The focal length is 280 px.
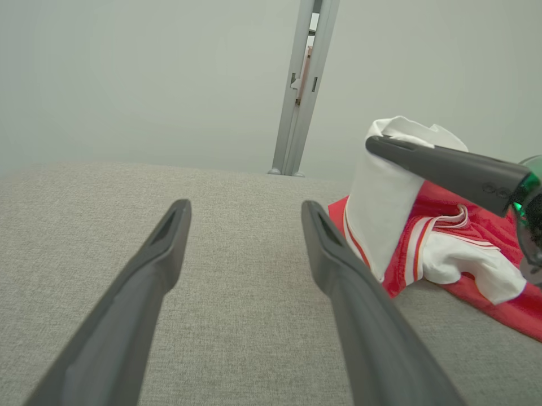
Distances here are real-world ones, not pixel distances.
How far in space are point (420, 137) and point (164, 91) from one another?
24.84 inches

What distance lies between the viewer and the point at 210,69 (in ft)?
2.12

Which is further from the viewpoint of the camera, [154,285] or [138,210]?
[138,210]

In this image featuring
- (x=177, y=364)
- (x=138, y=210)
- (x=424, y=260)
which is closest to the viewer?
(x=177, y=364)

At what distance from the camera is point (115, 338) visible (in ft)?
0.18

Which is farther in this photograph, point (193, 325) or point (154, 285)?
point (193, 325)

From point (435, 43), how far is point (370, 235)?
0.70 metres

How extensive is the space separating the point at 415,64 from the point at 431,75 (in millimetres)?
55

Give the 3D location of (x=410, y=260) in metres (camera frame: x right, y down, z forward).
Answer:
(0.130, 0.054, 0.279)

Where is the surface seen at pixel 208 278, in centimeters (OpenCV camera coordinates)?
(-5.8, 7.0, 25.2)

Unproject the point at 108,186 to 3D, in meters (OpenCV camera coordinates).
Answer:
(-0.226, -0.022, 0.357)

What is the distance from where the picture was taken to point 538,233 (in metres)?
0.13

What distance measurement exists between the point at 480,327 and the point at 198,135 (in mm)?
666

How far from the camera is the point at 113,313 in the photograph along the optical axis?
2.29 inches

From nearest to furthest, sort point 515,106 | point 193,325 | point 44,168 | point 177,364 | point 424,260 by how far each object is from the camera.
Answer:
1. point 177,364
2. point 193,325
3. point 424,260
4. point 44,168
5. point 515,106

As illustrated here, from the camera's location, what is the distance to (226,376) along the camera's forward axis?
19.1 centimetres

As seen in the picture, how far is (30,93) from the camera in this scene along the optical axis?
23.52 inches

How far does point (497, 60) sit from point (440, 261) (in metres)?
0.73

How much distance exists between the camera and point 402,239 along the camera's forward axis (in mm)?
278

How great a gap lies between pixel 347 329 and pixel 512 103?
3.304 ft

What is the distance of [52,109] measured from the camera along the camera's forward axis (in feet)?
2.05

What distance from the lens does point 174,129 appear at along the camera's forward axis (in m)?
0.71
